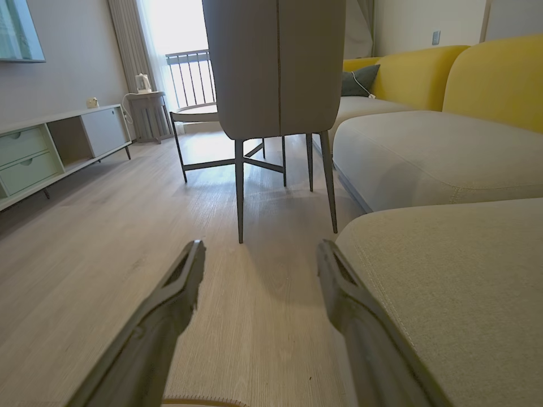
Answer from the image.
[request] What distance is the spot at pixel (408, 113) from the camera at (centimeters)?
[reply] 132 cm
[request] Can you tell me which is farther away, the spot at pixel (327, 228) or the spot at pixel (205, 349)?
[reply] the spot at pixel (327, 228)
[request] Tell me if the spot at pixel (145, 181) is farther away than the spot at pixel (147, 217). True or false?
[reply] true
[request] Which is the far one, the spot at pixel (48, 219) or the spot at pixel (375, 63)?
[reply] the spot at pixel (375, 63)
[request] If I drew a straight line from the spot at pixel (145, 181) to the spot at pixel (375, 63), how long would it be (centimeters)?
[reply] 208 cm
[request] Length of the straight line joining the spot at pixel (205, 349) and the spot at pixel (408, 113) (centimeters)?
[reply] 129 cm
